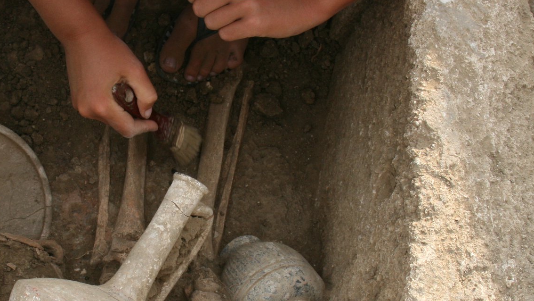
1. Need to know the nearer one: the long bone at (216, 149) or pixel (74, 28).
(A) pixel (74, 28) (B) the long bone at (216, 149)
A
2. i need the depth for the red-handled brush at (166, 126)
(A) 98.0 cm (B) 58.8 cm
A
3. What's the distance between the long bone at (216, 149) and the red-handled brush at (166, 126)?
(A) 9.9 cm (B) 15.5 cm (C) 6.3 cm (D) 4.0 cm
A
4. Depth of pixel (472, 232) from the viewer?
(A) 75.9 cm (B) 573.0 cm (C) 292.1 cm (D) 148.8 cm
A
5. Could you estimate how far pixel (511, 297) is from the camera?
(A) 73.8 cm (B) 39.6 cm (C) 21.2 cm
A
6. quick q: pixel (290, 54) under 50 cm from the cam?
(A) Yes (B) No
B
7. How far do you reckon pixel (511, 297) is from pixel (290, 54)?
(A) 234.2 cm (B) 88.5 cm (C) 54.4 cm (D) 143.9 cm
C
